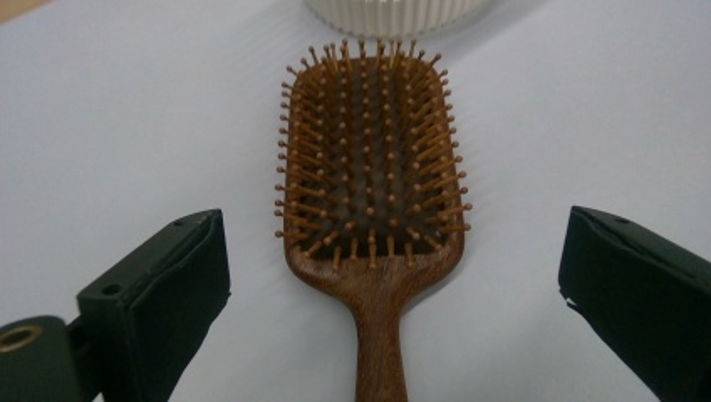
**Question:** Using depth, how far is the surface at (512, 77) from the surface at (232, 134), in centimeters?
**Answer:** approx 16.6 centimeters

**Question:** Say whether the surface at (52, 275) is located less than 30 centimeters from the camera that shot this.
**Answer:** Yes.

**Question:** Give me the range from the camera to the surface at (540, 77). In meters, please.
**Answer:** Estimated at 0.210 meters.

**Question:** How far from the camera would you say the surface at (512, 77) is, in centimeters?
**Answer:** The depth is 21.1 centimeters.

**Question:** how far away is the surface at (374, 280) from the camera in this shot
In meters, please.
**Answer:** 0.156 meters from the camera.

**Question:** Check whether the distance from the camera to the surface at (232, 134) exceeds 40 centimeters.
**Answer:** No.

